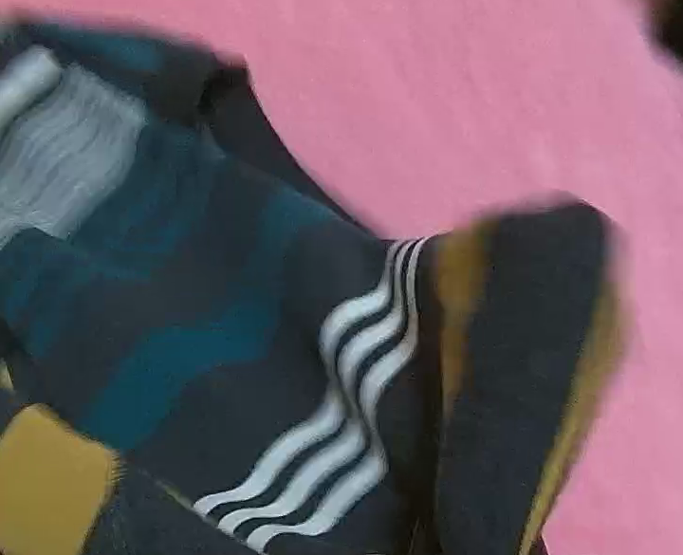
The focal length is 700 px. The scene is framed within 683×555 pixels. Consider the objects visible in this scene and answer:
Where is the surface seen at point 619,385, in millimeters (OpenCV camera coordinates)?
(135, 52, 319)

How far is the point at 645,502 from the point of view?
0.298 metres

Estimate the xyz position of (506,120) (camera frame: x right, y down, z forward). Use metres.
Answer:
(0.087, -0.087, 0.367)

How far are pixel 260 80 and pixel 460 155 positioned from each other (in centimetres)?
11.8

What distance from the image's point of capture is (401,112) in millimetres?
368

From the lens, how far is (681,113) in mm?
370

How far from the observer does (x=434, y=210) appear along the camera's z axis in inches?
13.71

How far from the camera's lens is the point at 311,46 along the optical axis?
0.382 m

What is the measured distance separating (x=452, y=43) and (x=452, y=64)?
0.015 m

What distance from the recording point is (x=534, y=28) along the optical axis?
0.387 meters

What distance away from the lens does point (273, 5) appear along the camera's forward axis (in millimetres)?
392

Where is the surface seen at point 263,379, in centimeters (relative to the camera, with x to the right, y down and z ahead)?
(-3.3, 4.1, 28.7)

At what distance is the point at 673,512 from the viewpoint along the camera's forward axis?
0.295 metres

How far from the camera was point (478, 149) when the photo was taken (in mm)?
361
